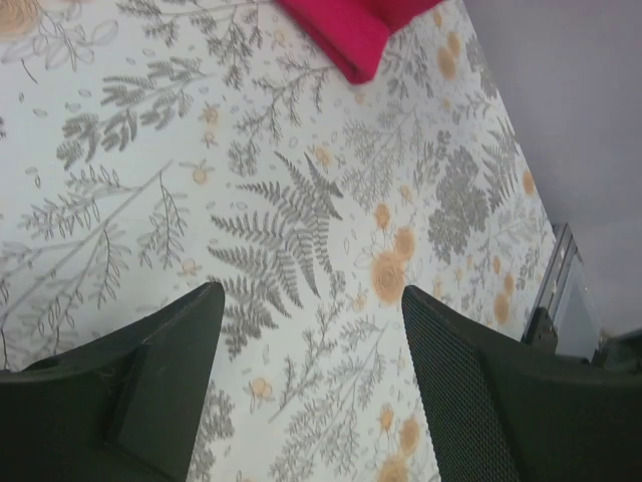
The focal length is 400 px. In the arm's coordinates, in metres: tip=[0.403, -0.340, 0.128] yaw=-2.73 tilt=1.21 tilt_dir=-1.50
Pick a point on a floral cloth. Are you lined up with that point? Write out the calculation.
Floral cloth: pixel (186, 145)
Going straight down, the gripper lands at: (186, 302)
Error right in the image ~ -0.010 m
Error up in the image ~ 0.095 m
Image right, in the arm's axes = (cos(yaw), sin(yaw)) = (cos(-2.73), sin(-2.73)) = (-0.916, -0.400)
Image up, in the arm's axes = (-sin(yaw), cos(yaw)) = (0.400, -0.916)
Move = error right * image right + error up * image up = -0.010 * (-0.916, -0.400) + 0.095 * (0.400, -0.916) = (0.047, -0.083) m
Target = tip + move = (0.403, -0.340) + (0.047, -0.083) = (0.450, -0.423) m
Length of the move = sqrt(0.047**2 + (-0.083)**2) = 0.095 m
Lined up (within 0.02 m)? 0.095 >= 0.02, so no
